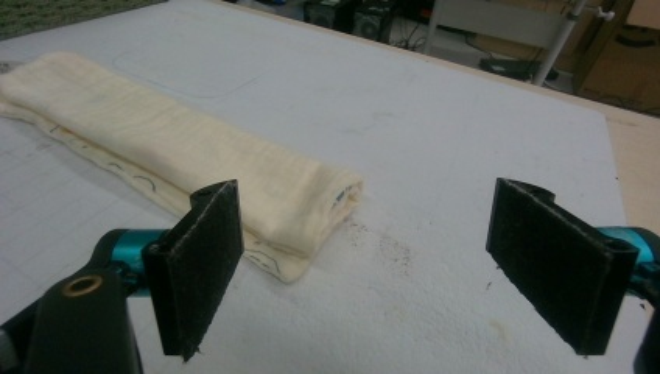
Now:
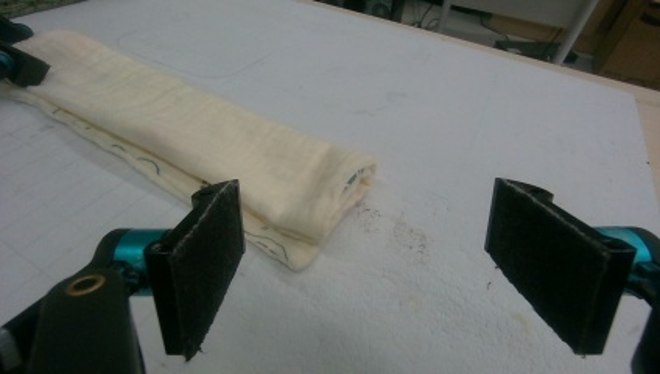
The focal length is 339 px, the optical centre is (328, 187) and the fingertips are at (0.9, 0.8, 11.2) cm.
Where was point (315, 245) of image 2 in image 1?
[305, 258]
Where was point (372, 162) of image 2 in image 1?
[360, 180]
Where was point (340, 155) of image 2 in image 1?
[329, 172]
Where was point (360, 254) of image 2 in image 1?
[348, 267]
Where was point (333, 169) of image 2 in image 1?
[323, 186]
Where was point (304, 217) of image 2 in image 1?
[295, 232]
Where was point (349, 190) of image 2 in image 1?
[338, 206]
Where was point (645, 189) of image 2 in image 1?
[614, 203]
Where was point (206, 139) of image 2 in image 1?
[201, 158]
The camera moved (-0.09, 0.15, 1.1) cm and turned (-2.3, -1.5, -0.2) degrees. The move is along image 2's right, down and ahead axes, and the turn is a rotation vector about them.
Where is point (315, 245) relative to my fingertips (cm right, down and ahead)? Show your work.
In image 1: (305, 258)
Lens distortion: small
Without the rotation = (305, 258) rotated by (2.3, 1.5, 0.2) degrees = (314, 244)
Disparity in x = 314 - 315 = -1 px, too small to triangulate
Depth by eye: about 17.2 cm
Right of the camera = (x - centre x) * depth / focal length = (315 - 328) * 17.2 / 339 = -0.7 cm
Down from the camera = (y - centre y) * depth / focal length = (245 - 187) * 17.2 / 339 = 2.9 cm
Offset = (right, down, depth) - fingertips = (-0.7, 2.9, 17.2) - (0.9, 0.8, 11.2) = (-1.6, 2.1, 6.0) cm
Between the fingers? no
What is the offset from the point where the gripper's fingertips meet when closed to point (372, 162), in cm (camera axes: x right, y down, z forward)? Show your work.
In image 1: (360, 180)
Lens distortion: small
Without the rotation = (360, 180) rotated by (2.3, 1.5, 0.2) degrees = (369, 166)
Disparity in y = 166 - 162 = 4 px, too small to triangulate
Depth by eye: about 19.4 cm
Right of the camera = (x - centre x) * depth / focal length = (372 - 328) * 19.4 / 339 = 2.5 cm
Down from the camera = (y - centre y) * depth / focal length = (162 - 187) * 19.4 / 339 = -1.4 cm
Offset = (right, down, depth) - fingertips = (2.5, -1.4, 19.4) - (0.9, 0.8, 11.2) = (1.6, -2.2, 8.2) cm
Between the fingers? no
